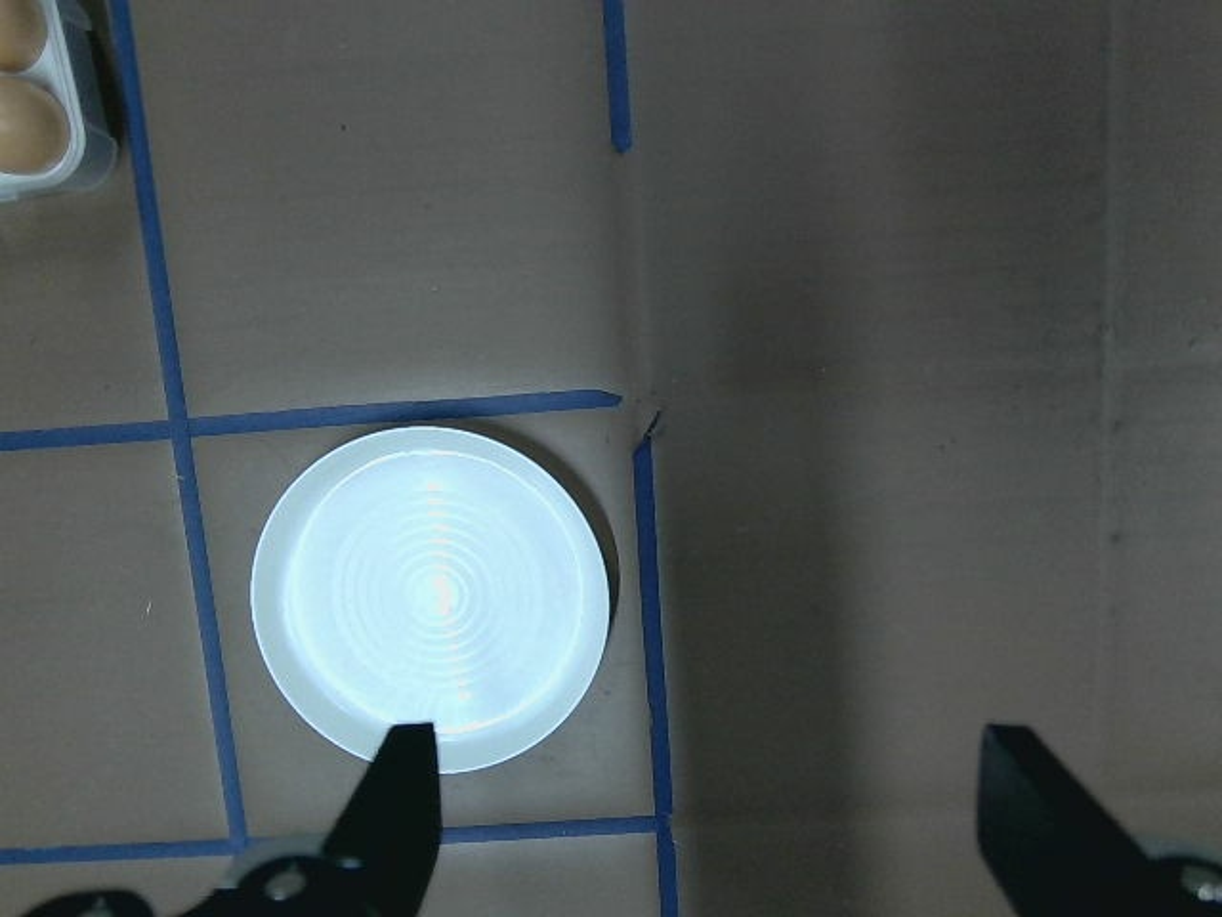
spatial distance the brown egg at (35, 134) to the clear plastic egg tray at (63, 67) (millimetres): 36
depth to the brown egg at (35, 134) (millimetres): 391
